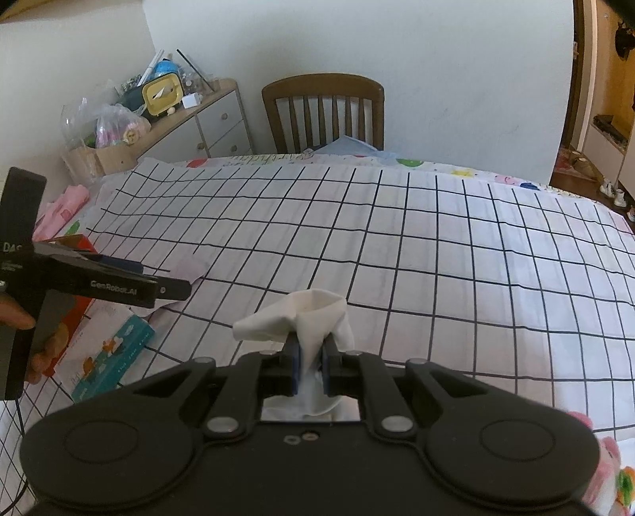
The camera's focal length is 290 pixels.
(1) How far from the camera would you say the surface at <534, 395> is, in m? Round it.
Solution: 0.17 m
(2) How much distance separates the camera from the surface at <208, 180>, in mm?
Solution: 451 mm
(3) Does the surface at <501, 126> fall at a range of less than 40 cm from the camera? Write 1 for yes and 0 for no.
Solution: 0
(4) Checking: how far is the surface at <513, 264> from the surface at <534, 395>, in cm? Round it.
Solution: 14 cm
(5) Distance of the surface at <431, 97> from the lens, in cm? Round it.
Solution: 85 cm
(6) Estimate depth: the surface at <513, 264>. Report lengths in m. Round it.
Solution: 0.25 m
